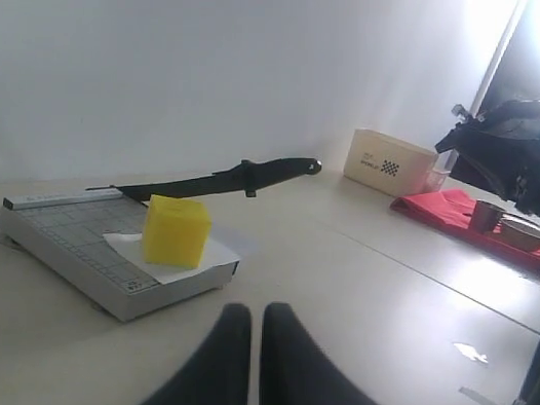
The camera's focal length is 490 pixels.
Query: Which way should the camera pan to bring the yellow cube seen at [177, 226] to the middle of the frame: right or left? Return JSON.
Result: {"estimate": "left"}
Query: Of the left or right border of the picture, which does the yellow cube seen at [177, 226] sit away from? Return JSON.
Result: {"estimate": "right"}
